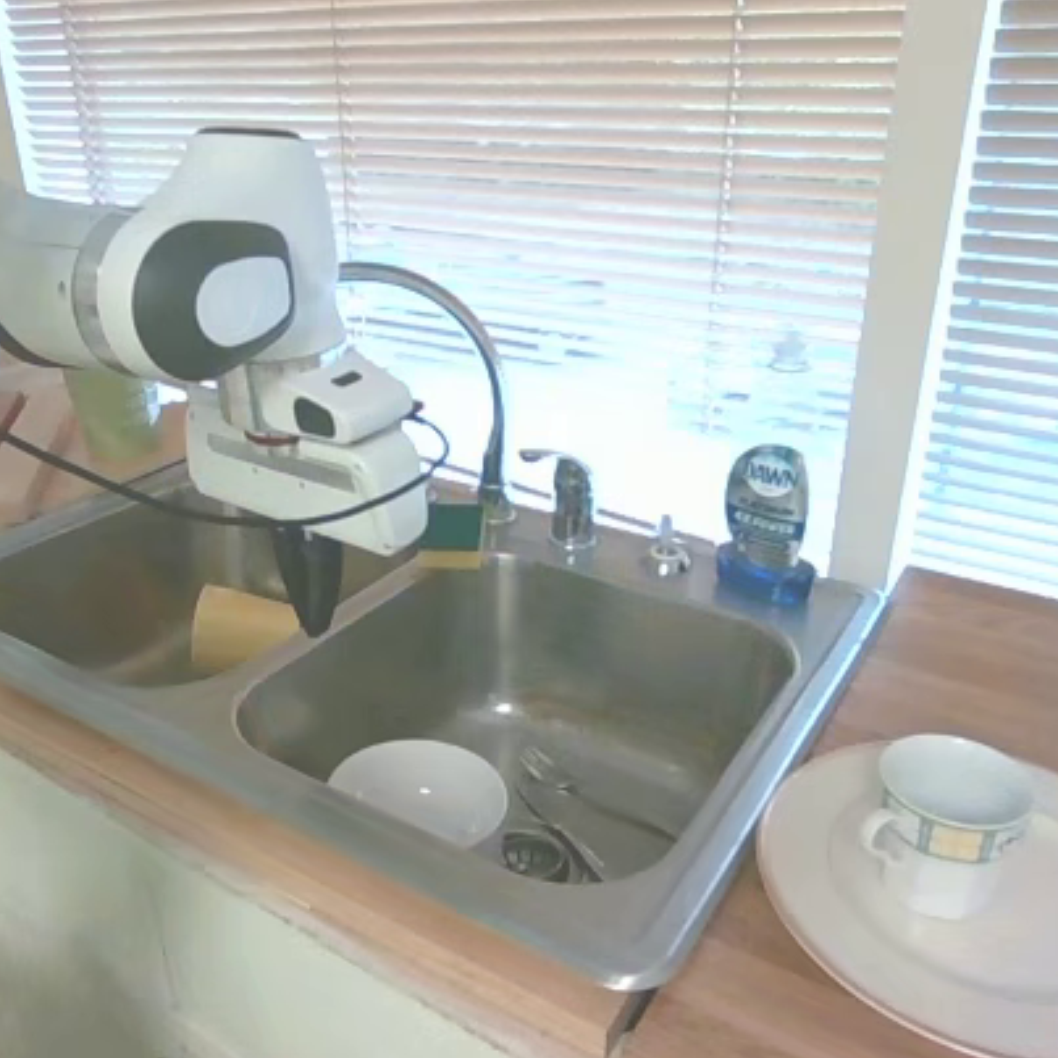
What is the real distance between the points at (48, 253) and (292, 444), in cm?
18.4
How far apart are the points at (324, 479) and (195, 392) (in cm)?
14.2
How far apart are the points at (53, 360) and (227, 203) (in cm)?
14.0
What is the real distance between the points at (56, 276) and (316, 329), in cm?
15.2
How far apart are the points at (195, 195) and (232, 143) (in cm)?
4.3
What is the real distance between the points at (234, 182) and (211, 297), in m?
0.077
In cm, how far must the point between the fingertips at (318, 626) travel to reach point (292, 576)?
4.8
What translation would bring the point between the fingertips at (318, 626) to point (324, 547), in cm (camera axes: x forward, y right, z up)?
-5.1, 1.0, 5.9
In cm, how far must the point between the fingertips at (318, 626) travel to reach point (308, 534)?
8.8
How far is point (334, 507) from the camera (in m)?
0.671
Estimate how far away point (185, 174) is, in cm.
57.2
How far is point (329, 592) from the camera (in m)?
0.745
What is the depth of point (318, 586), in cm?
73.2
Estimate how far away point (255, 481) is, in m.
0.715
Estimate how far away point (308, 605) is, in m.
0.746
